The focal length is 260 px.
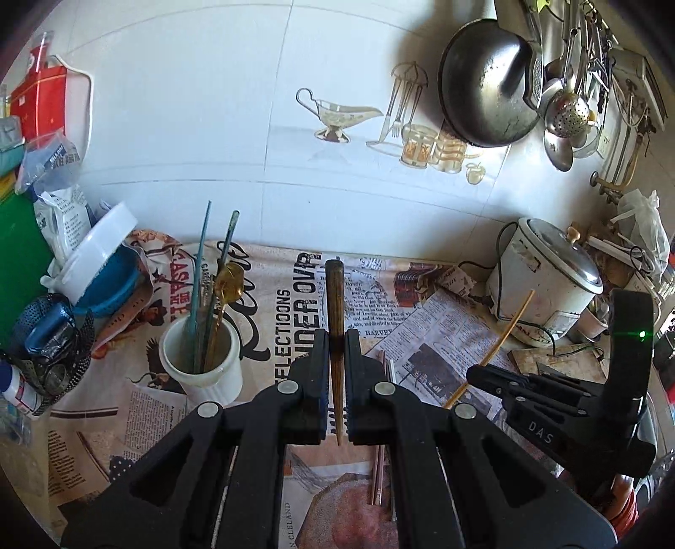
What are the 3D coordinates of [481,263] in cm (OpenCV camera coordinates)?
(36.4, -2.3, 59.0)

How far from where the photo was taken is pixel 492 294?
50.9 cm

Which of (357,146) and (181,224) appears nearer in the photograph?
(357,146)

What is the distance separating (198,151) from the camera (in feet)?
1.102

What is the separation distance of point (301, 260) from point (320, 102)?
268 mm

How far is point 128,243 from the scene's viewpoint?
1.032 ft

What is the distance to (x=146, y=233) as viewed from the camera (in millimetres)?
341

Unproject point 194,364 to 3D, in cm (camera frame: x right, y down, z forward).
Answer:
(-17.1, 10.9, 26.1)

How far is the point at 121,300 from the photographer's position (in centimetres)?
30.8

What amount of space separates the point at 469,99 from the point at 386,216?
0.857 ft

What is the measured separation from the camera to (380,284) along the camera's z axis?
1.731ft

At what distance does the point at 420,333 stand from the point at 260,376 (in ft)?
0.924

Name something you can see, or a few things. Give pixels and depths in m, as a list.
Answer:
- dark wooden chopstick (335, 295): 0.118 m
- rice cooker (548, 283): 0.368 m
- white cup (202, 362): 0.265 m
- gold spoon (228, 278): 0.259 m
- wok (484, 85): 0.254 m

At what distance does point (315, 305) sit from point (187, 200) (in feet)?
0.965

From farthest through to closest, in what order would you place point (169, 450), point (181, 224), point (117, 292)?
1. point (181, 224)
2. point (117, 292)
3. point (169, 450)

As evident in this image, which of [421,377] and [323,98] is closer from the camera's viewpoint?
[323,98]

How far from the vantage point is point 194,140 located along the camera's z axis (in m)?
0.323

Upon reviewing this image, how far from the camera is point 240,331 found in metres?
0.372
